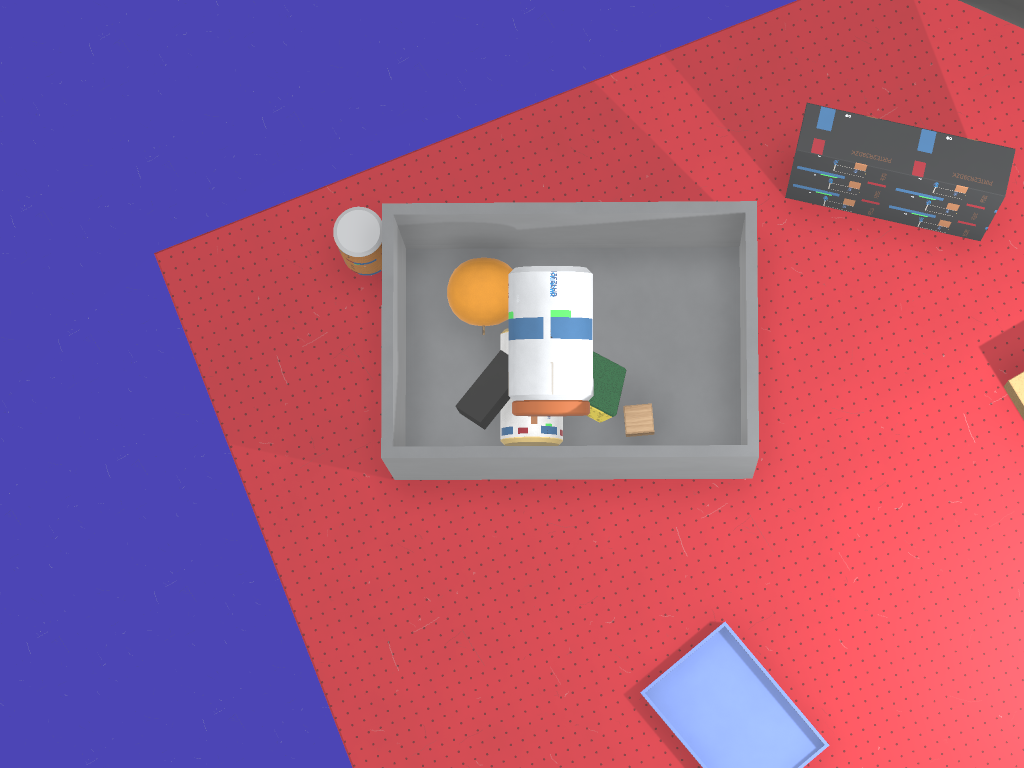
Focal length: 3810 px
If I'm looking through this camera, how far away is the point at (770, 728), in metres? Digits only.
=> 4.00
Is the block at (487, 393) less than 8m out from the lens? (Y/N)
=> Y
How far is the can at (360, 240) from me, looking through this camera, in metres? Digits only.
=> 3.95
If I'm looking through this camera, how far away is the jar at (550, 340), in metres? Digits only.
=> 3.86
